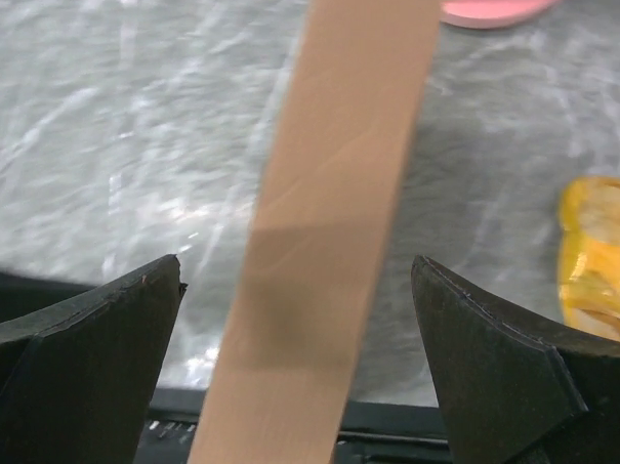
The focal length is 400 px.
If I poke the yellow bag at 593,263 on its left side, will it slide toward the centre of the photo? Return JSON.
Answer: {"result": "no"}
Does hugging the left side of the frame give less or more clearance from the yellow bag at 593,263 than hugging the right side? Return JSON.
Answer: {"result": "more"}
